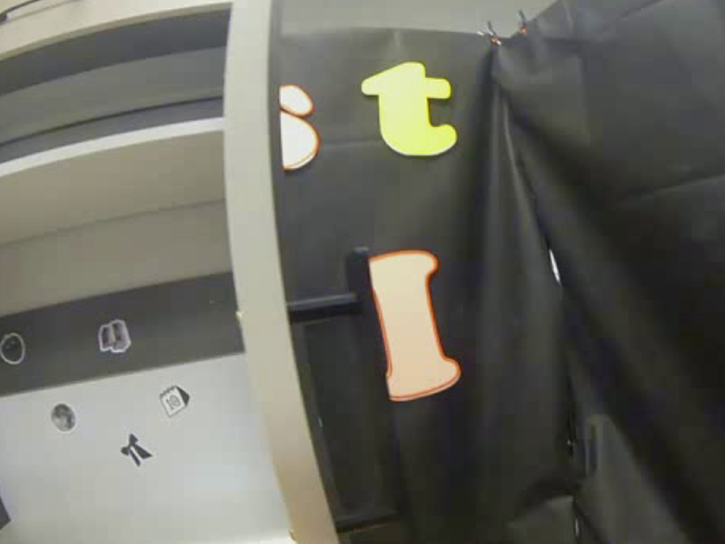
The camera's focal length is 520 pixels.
distance camera to the spot at pixel (462,511) = 94 cm
farther object (the spot at pixel (448,94) | the spot at pixel (587,27)) = the spot at pixel (448,94)
the spot at pixel (462,511) to the spot at pixel (448,94) dist = 107 cm
Euclidean distance the spot at pixel (587,27) to the spot at pixel (708,473) = 101 cm
